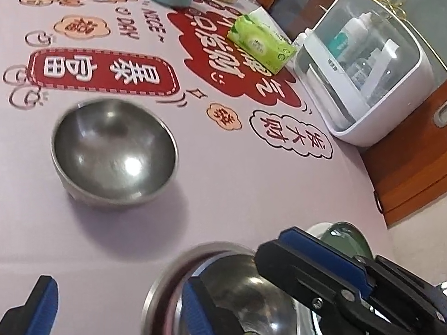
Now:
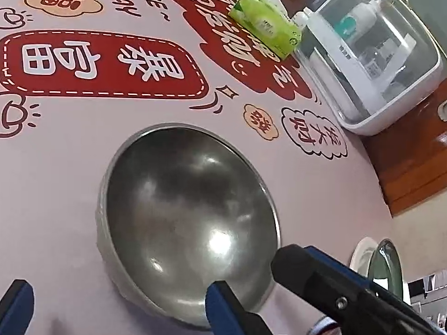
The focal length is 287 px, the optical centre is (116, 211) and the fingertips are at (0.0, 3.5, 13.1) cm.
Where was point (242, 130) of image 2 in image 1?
[198, 119]
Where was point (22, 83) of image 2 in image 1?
[41, 80]
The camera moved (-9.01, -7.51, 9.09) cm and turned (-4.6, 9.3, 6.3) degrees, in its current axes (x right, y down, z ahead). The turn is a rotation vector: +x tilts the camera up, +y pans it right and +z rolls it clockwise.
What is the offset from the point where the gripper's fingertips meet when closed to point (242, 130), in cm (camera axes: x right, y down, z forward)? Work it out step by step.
Match in image 1: (198, 119)
Lens distortion: significant, but it mostly cancels in the depth
With the camera's turn undone = (198, 119) rotated by (4.6, -9.3, -6.3) degrees = (139, 90)
Disparity in x = 139 - 242 = -103 px
Pixels from centre = 139 - 116 = 23 px
Depth = (focal length * move right - pixels from centre * move ahead) / disparity = (287 * (-9.01) - 23 * 9.09) / (-103) = (-2585.87 - 209.07) / (-103) = -2794.94 / (-103) = 27.1 cm
Right of the camera: about 13.3 cm
Down from the camera: about -8.6 cm
Offset = (right, down, depth) - fingertips = (13.3, -8.6, 27.1) - (0.0, 3.5, 13.1) = (13.3, -12.1, 14.0) cm
Between the fingers? no
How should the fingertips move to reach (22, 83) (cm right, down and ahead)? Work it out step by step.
Match in image 1: (41, 80)
Lens distortion: too large to triangulate
Depth: about 19.8 cm
Right of the camera: about -7.3 cm
Down from the camera: about -9.9 cm
Offset = (right, down, depth) - fingertips = (-7.3, -9.9, 19.8) - (0.0, 3.5, 13.1) = (-7.3, -13.4, 6.7) cm
Between the fingers? no
